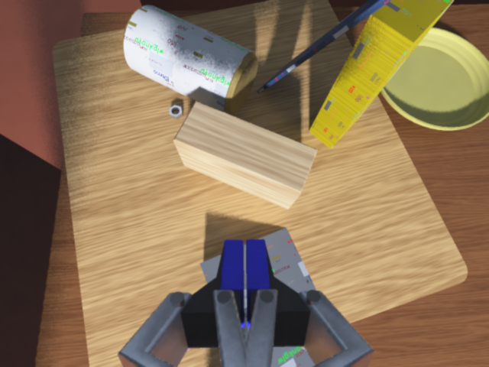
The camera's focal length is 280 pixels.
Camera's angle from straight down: 18°
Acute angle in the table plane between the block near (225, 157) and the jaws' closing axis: 24°
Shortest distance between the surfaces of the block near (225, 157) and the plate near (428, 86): 12.4 centimeters
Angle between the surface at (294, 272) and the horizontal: 17°
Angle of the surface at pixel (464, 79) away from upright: 90°
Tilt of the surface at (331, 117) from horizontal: 90°
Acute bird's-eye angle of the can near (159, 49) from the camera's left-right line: 28°
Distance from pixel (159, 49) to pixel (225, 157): 12.4 centimeters
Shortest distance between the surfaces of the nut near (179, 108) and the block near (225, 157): 3.0 centimeters
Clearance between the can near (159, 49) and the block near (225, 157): 1.6 centimeters
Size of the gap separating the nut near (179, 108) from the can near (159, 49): 1.3 centimeters
